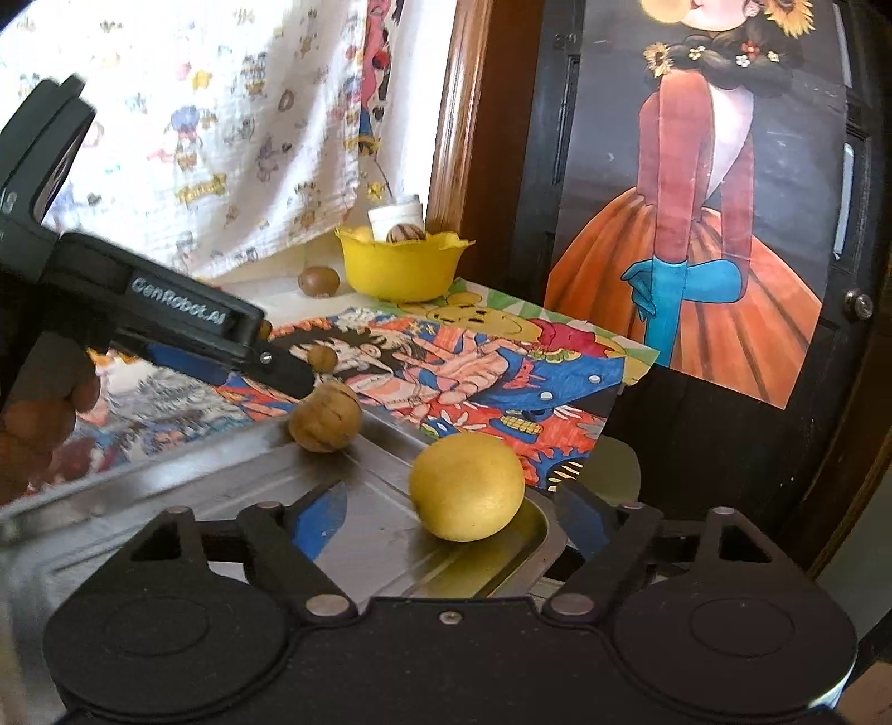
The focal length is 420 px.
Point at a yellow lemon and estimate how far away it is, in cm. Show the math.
Location: (466, 482)
Edges: (416, 510), (520, 462)
Apparent size = √((520 - 416)² + (510 - 462)²) = 115 px
Physical size ≈ 5.5 cm
Distance from the camera = focal length · physical size / apparent size = 420 · 5.5 / 115 = 20.1 cm
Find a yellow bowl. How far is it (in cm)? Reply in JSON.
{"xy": [416, 270], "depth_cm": 56.5}
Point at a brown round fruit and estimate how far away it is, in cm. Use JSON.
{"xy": [317, 280], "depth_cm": 58.7}
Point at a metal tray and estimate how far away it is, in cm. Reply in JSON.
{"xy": [382, 532], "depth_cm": 20.7}
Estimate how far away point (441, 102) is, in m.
0.634
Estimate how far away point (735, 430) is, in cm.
74.1
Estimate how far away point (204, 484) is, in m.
0.214
